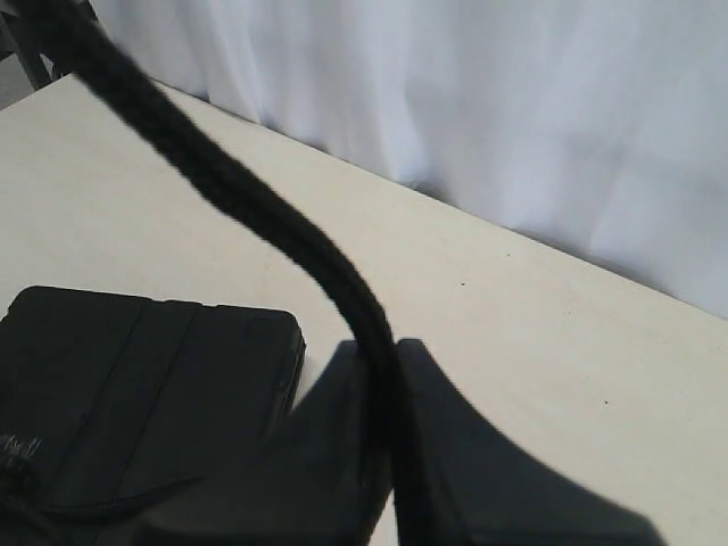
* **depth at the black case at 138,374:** 368 mm
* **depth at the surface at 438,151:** 548 mm
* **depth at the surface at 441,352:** 450 mm
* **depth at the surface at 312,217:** 558 mm
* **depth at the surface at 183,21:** 609 mm
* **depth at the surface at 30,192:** 588 mm
